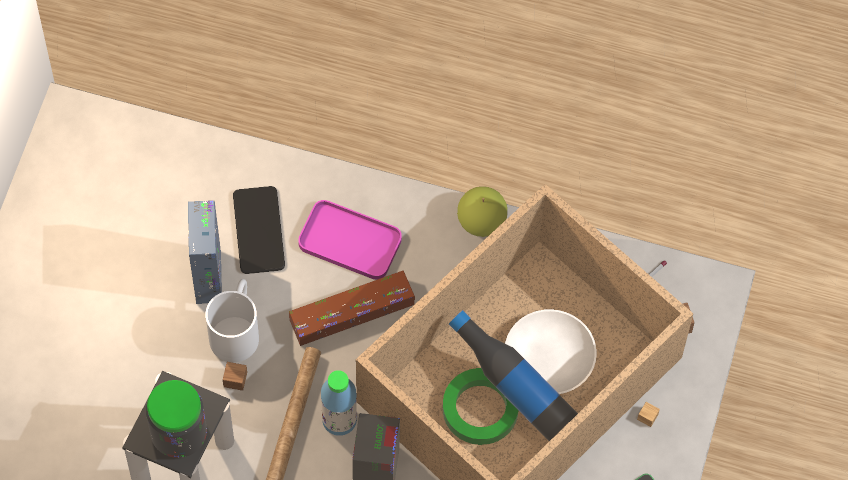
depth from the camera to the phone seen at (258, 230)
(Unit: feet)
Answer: The distance from the camera to the phone seen at (258, 230) comes out to 14.1 ft.
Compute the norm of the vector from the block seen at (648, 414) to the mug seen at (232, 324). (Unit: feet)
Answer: Going straight from the block seen at (648, 414) to the mug seen at (232, 324) covers 2.1 ft.
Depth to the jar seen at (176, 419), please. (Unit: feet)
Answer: The distance from the camera to the jar seen at (176, 419) is 12.7 ft.
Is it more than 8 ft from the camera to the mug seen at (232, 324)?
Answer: Yes.
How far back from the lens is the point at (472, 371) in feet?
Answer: Along the camera's viewing axis, the point at (472, 371) is 13.7 ft out.
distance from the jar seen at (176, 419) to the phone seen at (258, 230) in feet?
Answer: The estimated distance from the phone seen at (258, 230) to the jar seen at (176, 419) is 1.6 ft.
